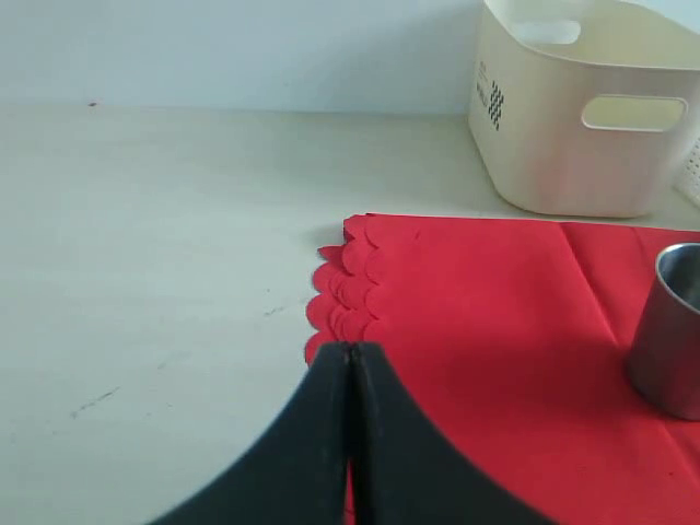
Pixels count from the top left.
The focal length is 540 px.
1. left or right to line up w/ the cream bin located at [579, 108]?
Easy: right.
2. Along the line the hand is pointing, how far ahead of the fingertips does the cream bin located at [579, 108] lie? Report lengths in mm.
334 mm from the fingertips.
